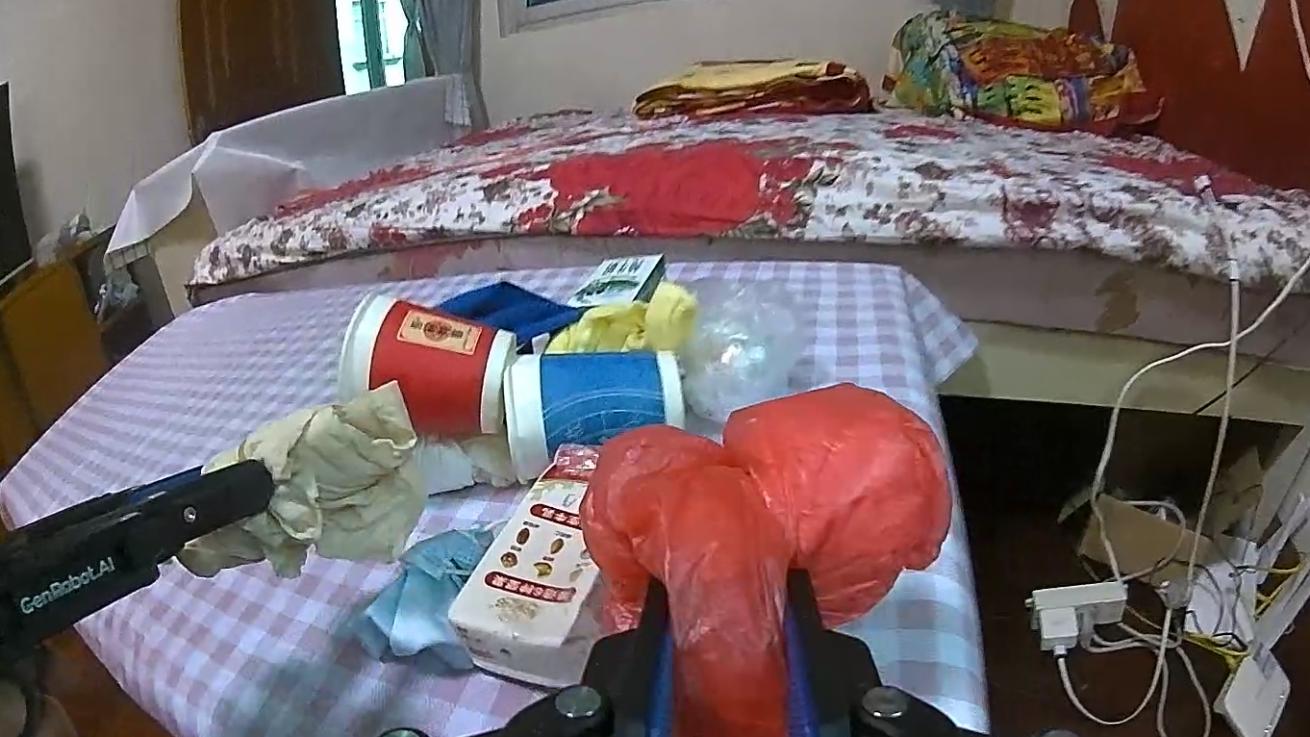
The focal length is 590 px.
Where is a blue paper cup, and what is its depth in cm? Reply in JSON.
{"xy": [560, 399], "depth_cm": 26.8}
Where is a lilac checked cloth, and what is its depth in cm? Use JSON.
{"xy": [249, 664], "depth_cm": 20.1}
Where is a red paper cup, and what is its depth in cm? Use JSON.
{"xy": [447, 365], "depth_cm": 25.4}
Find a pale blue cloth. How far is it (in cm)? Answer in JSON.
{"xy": [405, 621], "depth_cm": 19.4}
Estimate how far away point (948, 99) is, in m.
1.133
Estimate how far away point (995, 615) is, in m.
0.697
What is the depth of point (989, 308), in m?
0.573
